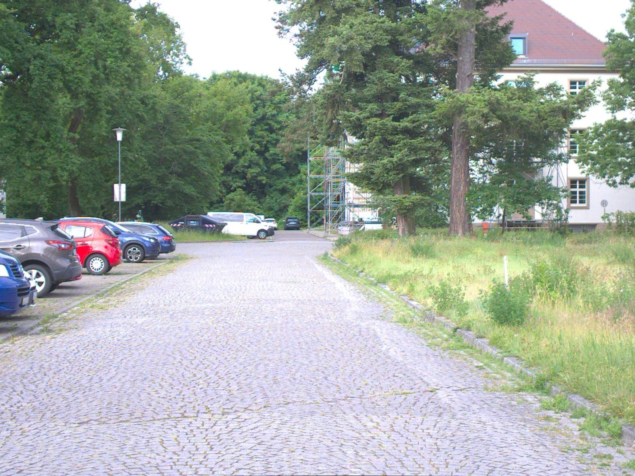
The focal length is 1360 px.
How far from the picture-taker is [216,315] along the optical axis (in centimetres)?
2152

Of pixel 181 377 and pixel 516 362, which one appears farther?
pixel 516 362

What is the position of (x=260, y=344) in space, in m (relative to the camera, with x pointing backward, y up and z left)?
(-16.30, -1.27, 0.68)

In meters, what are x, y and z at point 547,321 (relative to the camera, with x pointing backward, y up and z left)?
(-16.21, -1.00, -2.75)

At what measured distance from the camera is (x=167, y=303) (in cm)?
2500

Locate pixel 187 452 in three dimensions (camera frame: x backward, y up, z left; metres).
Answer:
(-8.84, -1.39, 0.85)

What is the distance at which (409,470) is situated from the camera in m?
8.34

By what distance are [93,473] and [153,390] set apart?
12.6 ft

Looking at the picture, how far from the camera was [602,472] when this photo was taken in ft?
27.9

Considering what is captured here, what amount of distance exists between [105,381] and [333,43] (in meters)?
48.4

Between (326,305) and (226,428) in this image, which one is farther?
(326,305)

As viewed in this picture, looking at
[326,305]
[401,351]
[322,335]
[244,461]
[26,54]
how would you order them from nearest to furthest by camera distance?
[244,461] → [401,351] → [322,335] → [326,305] → [26,54]

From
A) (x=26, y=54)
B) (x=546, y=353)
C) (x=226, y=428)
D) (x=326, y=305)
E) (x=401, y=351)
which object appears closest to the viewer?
(x=226, y=428)

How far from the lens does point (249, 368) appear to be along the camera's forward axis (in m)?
13.7

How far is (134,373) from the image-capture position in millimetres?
13528

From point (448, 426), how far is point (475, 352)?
6.15 m

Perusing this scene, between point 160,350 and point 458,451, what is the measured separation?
7.30m

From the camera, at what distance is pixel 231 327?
744 inches

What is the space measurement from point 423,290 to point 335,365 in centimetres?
1129

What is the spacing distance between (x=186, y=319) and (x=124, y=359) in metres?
5.90

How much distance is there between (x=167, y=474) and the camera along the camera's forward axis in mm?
8167

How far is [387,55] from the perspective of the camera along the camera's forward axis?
199 ft
